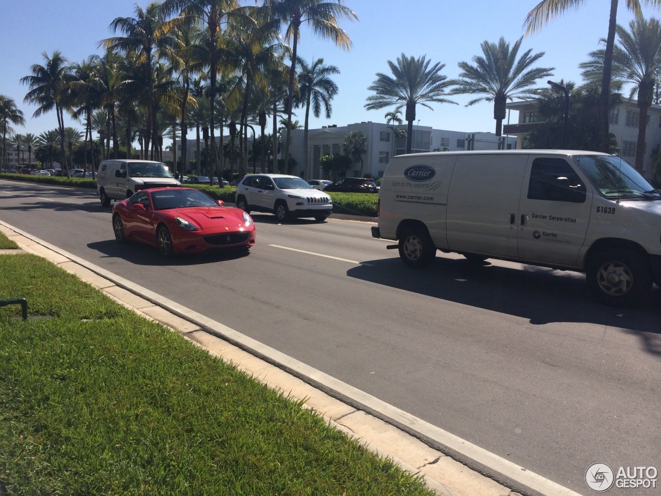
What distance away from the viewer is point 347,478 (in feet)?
10.4

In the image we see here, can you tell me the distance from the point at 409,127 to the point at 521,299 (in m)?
34.3

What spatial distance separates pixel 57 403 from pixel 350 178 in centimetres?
3568

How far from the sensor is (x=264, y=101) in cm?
5109

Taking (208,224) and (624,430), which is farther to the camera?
(208,224)

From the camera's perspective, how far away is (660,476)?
11.3 ft

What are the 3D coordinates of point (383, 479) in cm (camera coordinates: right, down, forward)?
(32, 137, 320)

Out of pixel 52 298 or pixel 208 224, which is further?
pixel 208 224

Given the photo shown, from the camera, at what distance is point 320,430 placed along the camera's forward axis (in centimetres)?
379

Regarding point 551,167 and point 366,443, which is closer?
point 366,443

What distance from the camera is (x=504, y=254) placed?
8.62m

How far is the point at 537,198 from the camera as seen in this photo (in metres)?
8.13

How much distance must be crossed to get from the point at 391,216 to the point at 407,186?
26.3 inches

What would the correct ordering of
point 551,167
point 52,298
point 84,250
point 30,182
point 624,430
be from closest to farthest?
point 624,430 < point 52,298 < point 551,167 < point 84,250 < point 30,182

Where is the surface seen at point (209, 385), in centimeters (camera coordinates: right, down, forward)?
(-98, 112, 440)

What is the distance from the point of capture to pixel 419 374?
510cm

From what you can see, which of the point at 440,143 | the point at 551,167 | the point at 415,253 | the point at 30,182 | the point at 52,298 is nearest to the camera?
the point at 52,298

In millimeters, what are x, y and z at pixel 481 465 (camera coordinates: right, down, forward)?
(1003, 1446, 3605)

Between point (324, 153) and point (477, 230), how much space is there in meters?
64.6

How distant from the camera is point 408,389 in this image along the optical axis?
479cm

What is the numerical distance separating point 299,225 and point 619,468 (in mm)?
15239

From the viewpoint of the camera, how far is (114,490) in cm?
300

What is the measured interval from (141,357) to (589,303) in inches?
235
